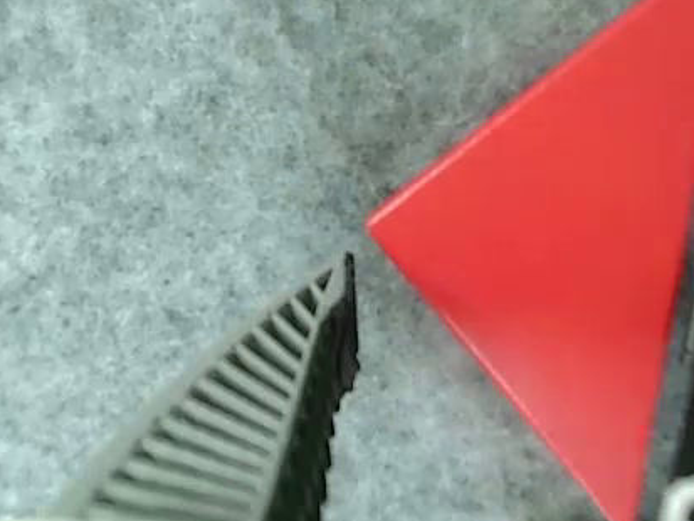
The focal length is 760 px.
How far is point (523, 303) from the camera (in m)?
0.117
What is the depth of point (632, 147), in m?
0.110
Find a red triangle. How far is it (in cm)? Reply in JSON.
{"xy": [541, 234], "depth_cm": 11.4}
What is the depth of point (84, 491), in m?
0.079
